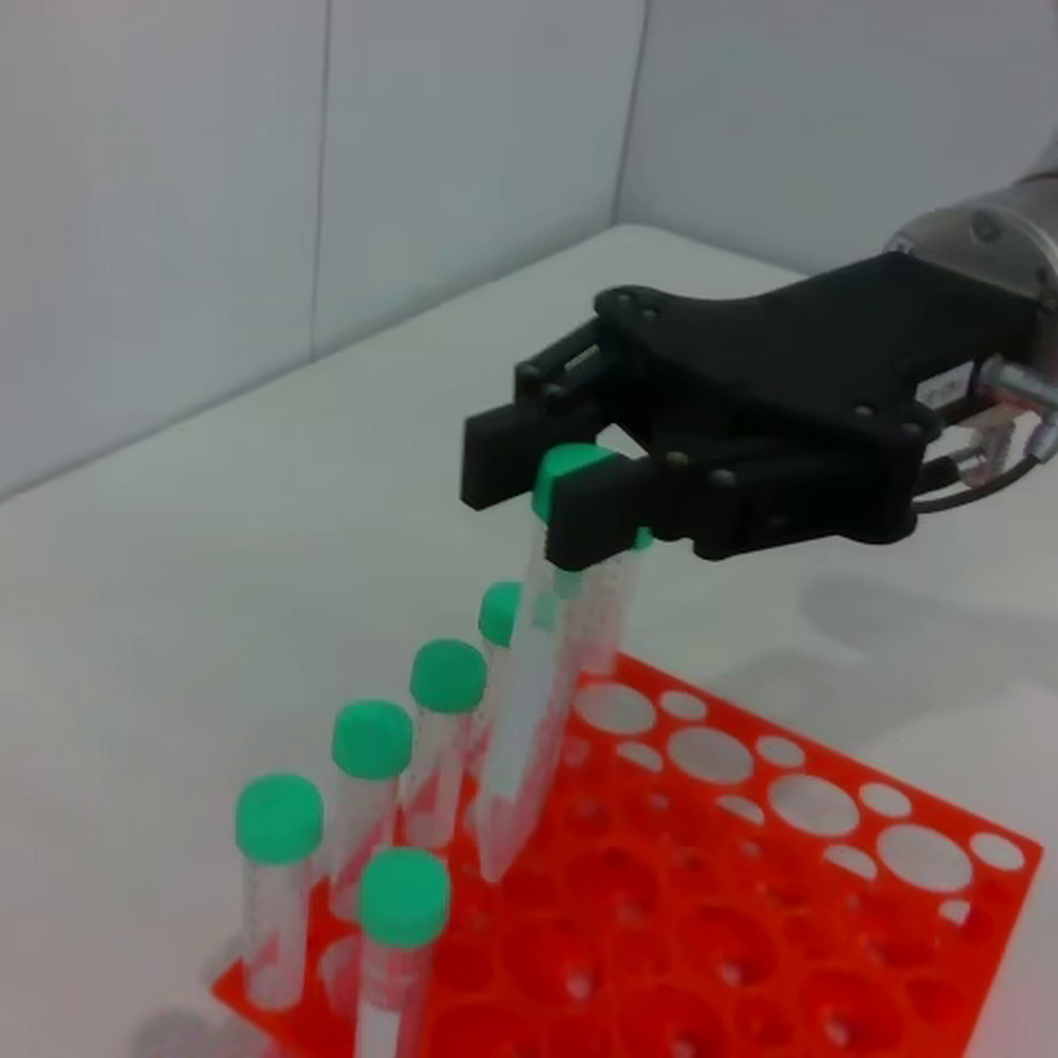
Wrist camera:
Prompt: Want the test tube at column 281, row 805 farther from the image centre? Push it from which side, left or right?
Response: Right

Prompt: If this photo were flipped top-to-bottom, on which side of centre would the test tube be: left or right?
Response: Left

